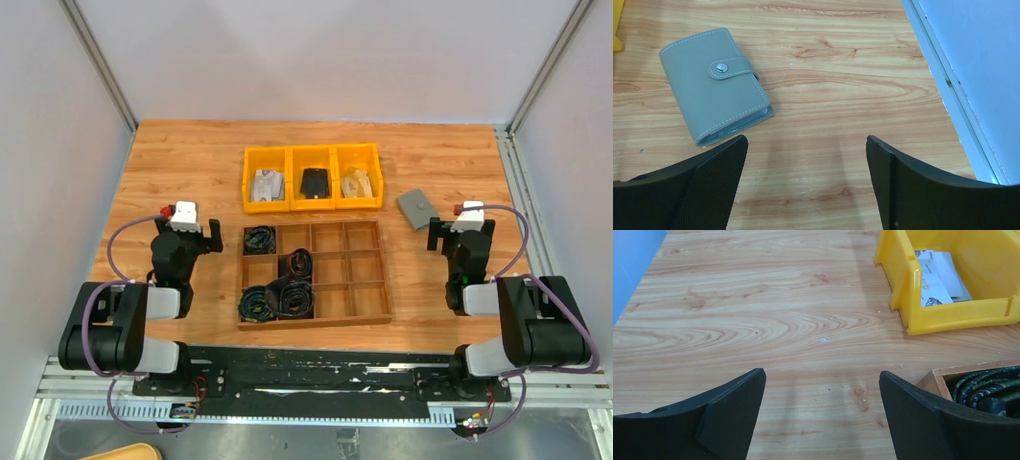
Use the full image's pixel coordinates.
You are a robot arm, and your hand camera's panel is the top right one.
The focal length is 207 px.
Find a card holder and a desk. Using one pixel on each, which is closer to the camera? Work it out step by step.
Card holder: pixel (711, 81), depth ≈ 18.8 cm
Desk: pixel (843, 86), depth ≈ 24.4 cm
Comparison: 18.8 < 24.4
Closer to the camera: card holder
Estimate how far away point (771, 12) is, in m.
0.28
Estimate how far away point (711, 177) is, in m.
0.10
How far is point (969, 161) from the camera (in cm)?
24.1
